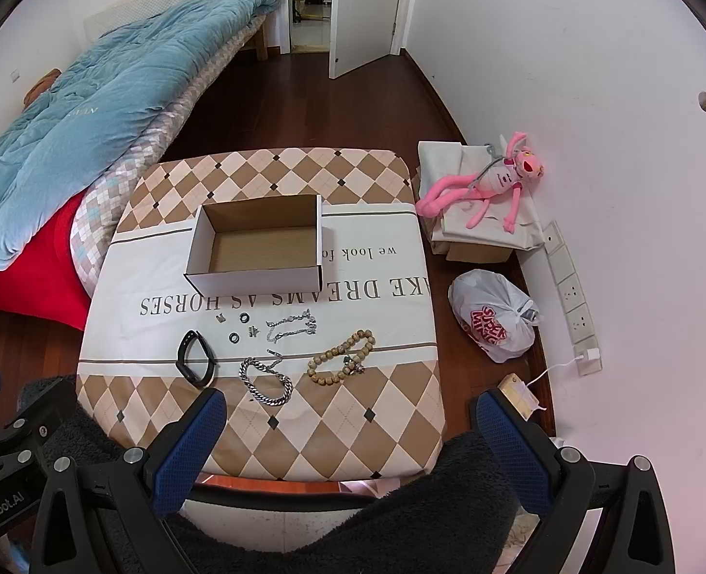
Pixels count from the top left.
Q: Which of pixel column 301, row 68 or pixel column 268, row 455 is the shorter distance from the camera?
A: Closer: pixel column 268, row 455
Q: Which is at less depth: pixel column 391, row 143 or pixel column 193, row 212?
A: I'd say pixel column 193, row 212.
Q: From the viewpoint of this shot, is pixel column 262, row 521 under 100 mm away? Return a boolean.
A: false
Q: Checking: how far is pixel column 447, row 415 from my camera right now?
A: Somewhere near 778 mm.
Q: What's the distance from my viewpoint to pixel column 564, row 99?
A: The depth is 560 mm.
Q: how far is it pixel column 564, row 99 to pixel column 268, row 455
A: Best guess: 1058 mm.
